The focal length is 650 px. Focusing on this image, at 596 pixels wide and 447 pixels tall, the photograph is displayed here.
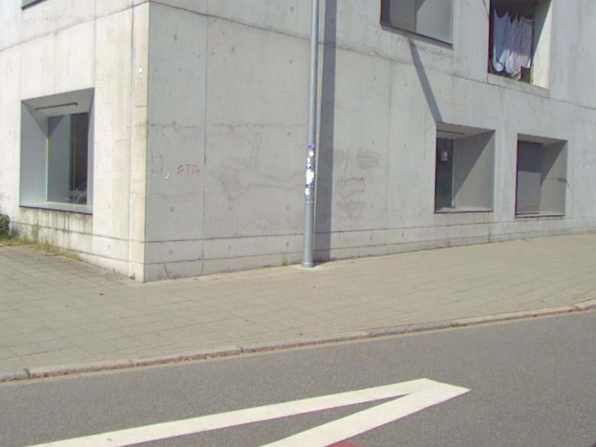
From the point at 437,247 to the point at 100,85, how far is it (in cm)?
820

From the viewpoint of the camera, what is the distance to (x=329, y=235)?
39.5 ft

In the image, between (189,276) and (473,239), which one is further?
(473,239)

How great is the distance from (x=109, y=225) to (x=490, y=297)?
5.66 metres

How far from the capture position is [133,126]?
30.2 ft

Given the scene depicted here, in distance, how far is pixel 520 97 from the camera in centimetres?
1733

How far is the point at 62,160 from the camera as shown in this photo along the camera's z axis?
42.1ft

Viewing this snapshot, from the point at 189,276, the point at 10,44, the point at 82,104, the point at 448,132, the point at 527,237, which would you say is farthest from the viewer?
the point at 527,237

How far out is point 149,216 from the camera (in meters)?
9.11

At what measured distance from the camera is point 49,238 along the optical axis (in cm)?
1106

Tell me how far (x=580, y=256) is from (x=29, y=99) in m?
11.4

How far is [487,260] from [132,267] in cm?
699

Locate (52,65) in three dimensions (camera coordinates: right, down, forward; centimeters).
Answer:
(-426, -263, 1086)

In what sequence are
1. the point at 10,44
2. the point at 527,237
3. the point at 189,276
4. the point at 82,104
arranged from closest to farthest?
the point at 189,276 → the point at 82,104 → the point at 10,44 → the point at 527,237

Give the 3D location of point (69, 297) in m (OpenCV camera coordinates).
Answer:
(-2.78, 0.87, 7.76)

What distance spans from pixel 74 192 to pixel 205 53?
5071 mm

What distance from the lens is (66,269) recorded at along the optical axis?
9.37 metres

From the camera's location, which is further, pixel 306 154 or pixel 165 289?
pixel 306 154

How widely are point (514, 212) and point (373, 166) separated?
20.0ft

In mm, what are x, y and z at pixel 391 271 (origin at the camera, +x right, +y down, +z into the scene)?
(1511, 751, 11138)

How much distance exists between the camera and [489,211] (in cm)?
1644

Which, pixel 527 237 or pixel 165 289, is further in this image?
pixel 527 237

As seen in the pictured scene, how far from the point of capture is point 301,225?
11423 millimetres
